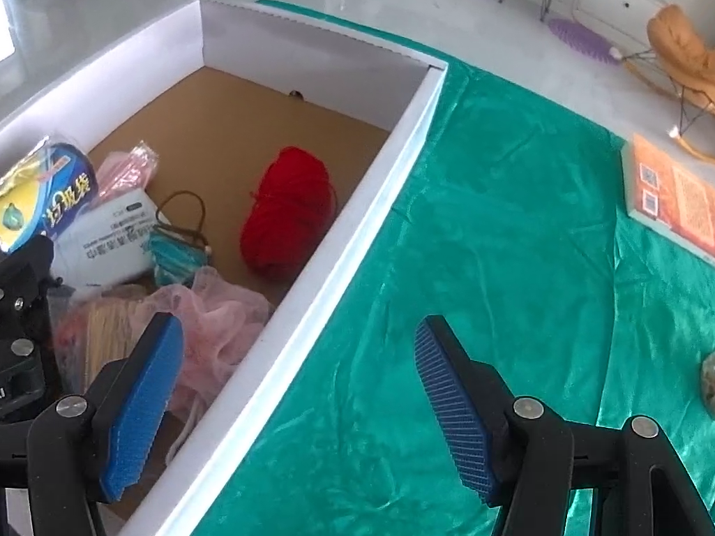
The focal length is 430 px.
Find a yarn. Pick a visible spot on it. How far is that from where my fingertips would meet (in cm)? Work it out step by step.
Where the fingertips would meet: pixel (298, 328), depth ≈ 12.9 cm
Yarn: pixel (291, 217), depth ≈ 33.1 cm
Forward = object depth - fingertip depth = 33.1 - 12.9 = 20.2 cm
Right of the fingertips ≈ -0.4 cm
Down from the fingertips ≈ -3.0 cm
Total distance = √(forward² + right² + down²) = √(20.2² + (-0.4)² + (-3.0)²) = 20.4 cm
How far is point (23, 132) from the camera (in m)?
0.34
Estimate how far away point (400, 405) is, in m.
0.29
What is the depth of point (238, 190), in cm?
41.2
